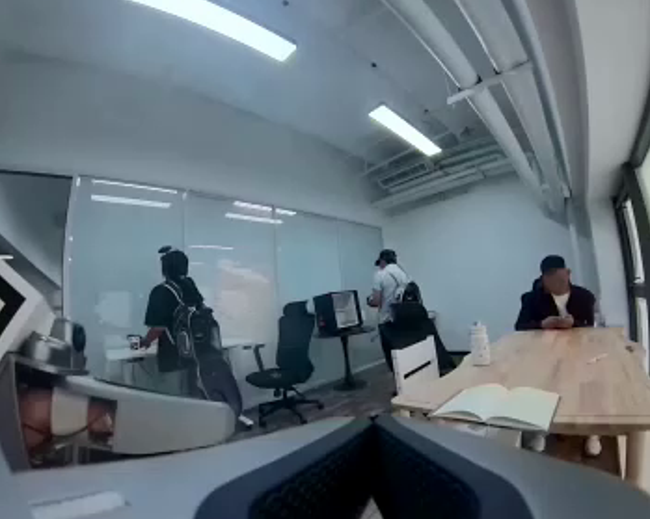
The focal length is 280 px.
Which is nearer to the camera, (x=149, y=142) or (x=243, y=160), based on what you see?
(x=149, y=142)

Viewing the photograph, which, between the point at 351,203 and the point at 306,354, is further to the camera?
the point at 351,203

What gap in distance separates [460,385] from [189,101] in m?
3.717

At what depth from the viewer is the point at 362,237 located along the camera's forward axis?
14.993ft

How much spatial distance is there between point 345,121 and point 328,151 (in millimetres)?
810

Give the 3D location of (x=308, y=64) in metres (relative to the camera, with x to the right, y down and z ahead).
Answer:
(-0.222, -1.940, 2.529)

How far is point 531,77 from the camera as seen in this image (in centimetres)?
92.8

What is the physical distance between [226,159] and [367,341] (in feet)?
9.904

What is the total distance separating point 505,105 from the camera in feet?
8.098

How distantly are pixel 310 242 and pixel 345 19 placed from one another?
2625 millimetres

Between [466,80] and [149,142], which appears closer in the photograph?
[466,80]

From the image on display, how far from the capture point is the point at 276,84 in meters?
2.825

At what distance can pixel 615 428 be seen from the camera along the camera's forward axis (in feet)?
1.060

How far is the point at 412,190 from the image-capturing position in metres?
4.153

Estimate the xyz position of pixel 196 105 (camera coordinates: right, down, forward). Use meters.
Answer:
(-1.532, -1.785, 3.014)

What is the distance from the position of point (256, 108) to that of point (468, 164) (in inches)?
112.24

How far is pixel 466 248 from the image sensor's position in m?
3.834

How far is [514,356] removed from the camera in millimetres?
1007

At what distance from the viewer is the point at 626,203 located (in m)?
1.487

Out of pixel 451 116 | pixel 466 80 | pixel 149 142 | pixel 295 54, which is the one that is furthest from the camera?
pixel 451 116

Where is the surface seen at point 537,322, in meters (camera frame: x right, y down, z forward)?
(1.423, 0.423, 1.529)

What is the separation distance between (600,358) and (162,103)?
4.055 metres

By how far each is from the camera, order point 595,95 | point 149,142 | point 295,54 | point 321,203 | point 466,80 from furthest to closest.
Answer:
1. point 321,203
2. point 149,142
3. point 295,54
4. point 466,80
5. point 595,95
